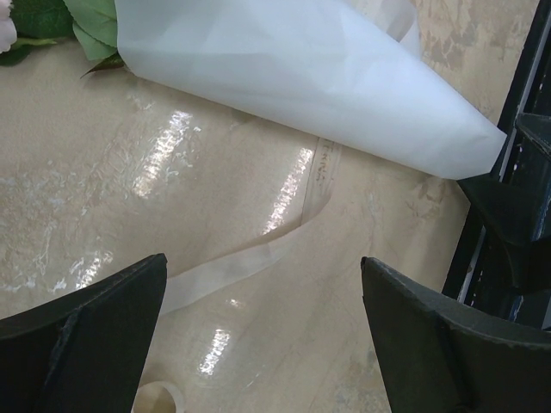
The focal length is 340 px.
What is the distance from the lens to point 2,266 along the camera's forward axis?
224mm

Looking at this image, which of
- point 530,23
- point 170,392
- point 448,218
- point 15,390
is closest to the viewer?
point 15,390

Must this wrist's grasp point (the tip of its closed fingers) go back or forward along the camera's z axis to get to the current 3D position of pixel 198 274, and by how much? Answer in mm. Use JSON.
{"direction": "forward", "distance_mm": 119}

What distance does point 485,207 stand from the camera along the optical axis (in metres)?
0.324

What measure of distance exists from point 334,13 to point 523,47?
31.8 cm

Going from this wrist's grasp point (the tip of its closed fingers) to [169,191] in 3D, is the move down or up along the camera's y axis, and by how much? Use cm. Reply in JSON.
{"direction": "up", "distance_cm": 3.8}

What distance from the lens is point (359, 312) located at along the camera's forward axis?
31.7 centimetres

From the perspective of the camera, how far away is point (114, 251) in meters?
0.248

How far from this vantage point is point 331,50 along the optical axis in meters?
0.236

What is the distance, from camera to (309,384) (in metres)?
0.297

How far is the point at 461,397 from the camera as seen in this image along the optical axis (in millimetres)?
69

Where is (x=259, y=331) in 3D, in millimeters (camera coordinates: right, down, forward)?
(-18, 103, 283)

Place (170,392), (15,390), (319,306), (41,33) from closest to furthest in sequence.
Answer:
1. (15,390)
2. (41,33)
3. (170,392)
4. (319,306)

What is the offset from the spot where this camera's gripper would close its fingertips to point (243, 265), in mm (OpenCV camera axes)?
(-23, 22, 132)

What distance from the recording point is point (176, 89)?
248 millimetres

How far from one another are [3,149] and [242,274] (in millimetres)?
191

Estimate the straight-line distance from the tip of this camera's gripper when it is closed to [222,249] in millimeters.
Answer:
133

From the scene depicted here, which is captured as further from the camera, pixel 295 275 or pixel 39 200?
pixel 295 275

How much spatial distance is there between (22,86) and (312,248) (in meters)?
0.251

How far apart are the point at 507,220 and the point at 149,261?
0.328 m

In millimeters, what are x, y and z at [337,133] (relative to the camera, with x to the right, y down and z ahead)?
(46, -62, 276)

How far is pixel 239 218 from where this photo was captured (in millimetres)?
281

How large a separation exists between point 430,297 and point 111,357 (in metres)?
0.096

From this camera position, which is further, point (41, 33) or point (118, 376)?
point (41, 33)

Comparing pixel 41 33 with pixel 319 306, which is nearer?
pixel 41 33

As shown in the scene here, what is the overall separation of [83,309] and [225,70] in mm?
186

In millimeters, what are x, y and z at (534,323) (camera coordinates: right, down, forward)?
(295, 134, 386)
